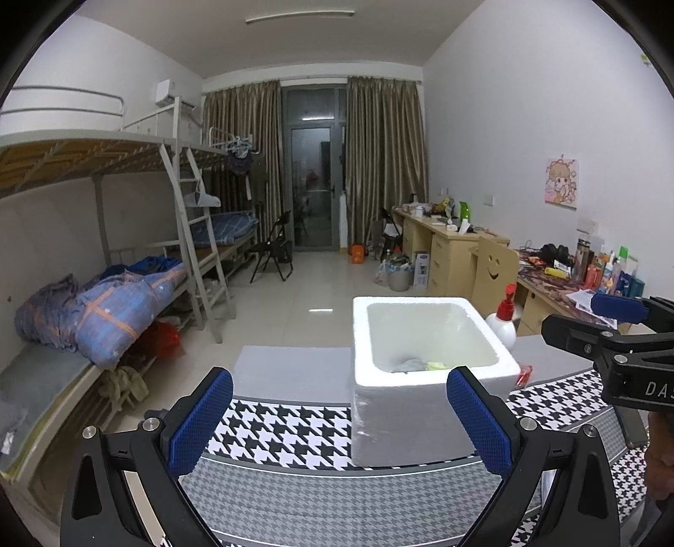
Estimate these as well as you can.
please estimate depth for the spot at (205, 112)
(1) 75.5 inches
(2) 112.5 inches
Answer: 2
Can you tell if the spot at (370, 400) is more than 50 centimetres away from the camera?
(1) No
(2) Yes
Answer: 1
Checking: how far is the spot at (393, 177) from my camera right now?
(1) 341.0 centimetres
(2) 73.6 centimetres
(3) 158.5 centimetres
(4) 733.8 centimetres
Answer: 1
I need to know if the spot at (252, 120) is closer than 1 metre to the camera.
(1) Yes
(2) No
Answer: 2
